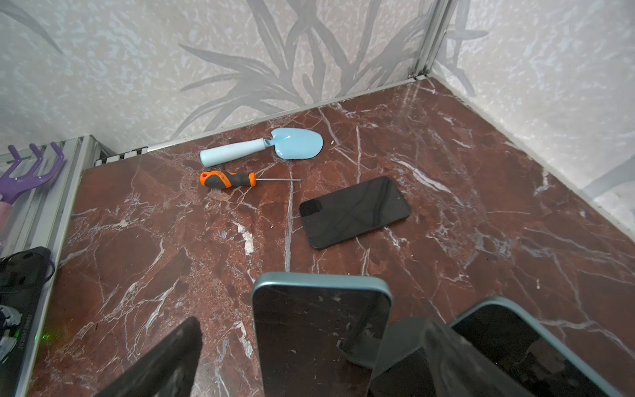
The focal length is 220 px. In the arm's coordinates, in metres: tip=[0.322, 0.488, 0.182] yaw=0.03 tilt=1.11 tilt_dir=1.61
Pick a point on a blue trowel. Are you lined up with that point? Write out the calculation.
Blue trowel: pixel (298, 144)
Going straight down, the gripper lands at: (312, 336)
Gap right in the image ≈ -0.026 m
Gap up in the image ≈ 0.279 m
Image right, in the arm's axes = (cos(yaw), sin(yaw)) = (cos(0.03), sin(0.03)) = (1.000, 0.030)
Image up, in the arm's axes = (-sin(yaw), cos(yaw)) = (-0.030, 1.000)
Move = gap right × image right + gap up × image up = -0.026 × (1.000, 0.030) + 0.279 × (-0.030, 1.000) = (-0.034, 0.278) m
New position = tip + move = (0.322, 0.488) + (-0.034, 0.278) = (0.288, 0.766) m
Distance to move = √((-0.034)² + 0.278²) = 0.280 m
Lined up (within 0.02 m)? 0.280 ≥ 0.02, so no
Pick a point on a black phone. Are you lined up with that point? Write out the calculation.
Black phone: pixel (356, 210)
Going straight down, the gripper lands at: (312, 336)
Gap right in the image ≈ 0.058 m
Gap up in the image ≈ 0.160 m
Image right, in the arm's axes = (cos(yaw), sin(yaw)) = (cos(0.03), sin(0.03)) = (1.000, 0.030)
Image up, in the arm's axes = (-sin(yaw), cos(yaw)) = (-0.030, 1.000)
Move = gap right × image right + gap up × image up = 0.058 × (1.000, 0.030) + 0.160 × (-0.030, 1.000) = (0.053, 0.162) m
New position = tip + move = (0.322, 0.488) + (0.053, 0.162) = (0.375, 0.650) m
Distance to move = √(0.053² + 0.162²) = 0.170 m
Lined up (within 0.02 m)? 0.170 ≥ 0.02, so no
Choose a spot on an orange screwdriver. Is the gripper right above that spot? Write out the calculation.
Orange screwdriver: pixel (221, 179)
Going straight down, the gripper lands at: (312, 336)
Gap right in the image ≈ -0.135 m
Gap up in the image ≈ 0.201 m
Image right, in the arm's axes = (cos(yaw), sin(yaw)) = (cos(0.03), sin(0.03)) = (1.000, 0.030)
Image up, in the arm's axes = (-sin(yaw), cos(yaw)) = (-0.030, 1.000)
Move = gap right × image right + gap up × image up = -0.135 × (1.000, 0.030) + 0.201 × (-0.030, 1.000) = (-0.141, 0.197) m
New position = tip + move = (0.322, 0.488) + (-0.141, 0.197) = (0.181, 0.685) m
Distance to move = √((-0.141)² + 0.197²) = 0.242 m
Lined up (within 0.02 m)? 0.242 ≥ 0.02, so no
